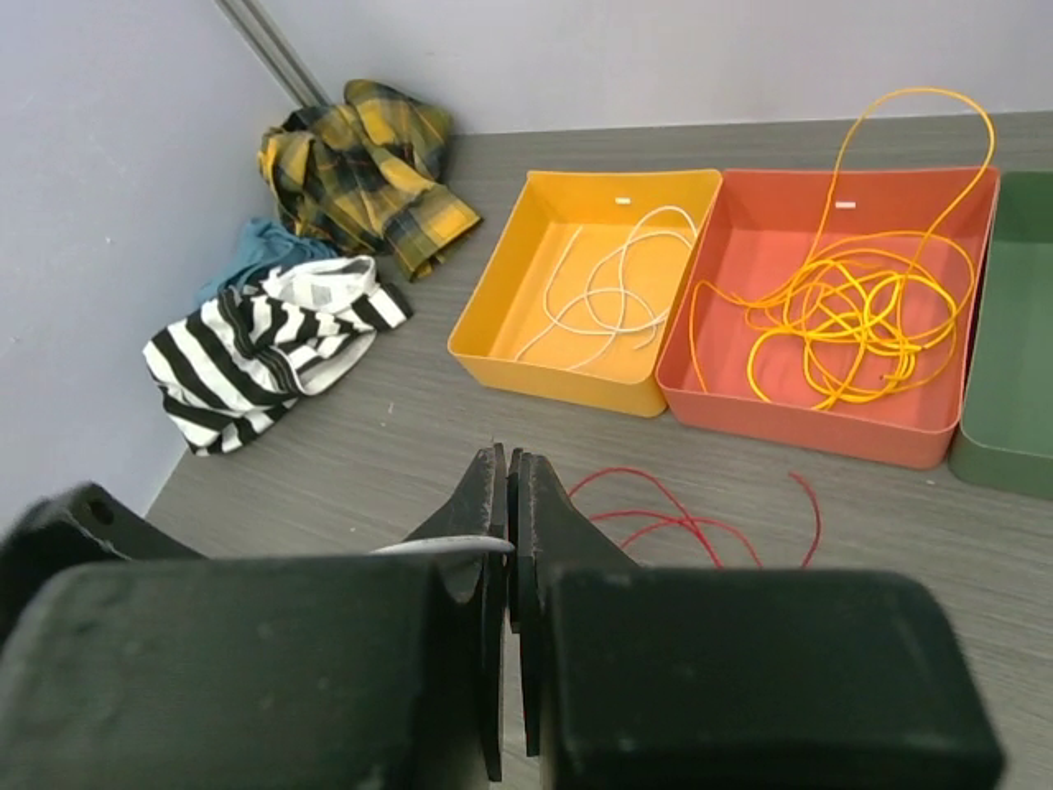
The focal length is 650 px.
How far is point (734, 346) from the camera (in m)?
0.502
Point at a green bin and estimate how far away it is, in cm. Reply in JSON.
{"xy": [1011, 410], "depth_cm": 40.4}
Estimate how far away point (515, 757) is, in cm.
9.3
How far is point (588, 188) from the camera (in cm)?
58.0
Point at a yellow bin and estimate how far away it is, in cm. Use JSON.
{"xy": [571, 221], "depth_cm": 63.4}
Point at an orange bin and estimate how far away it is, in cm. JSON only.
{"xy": [765, 218], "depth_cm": 53.1}
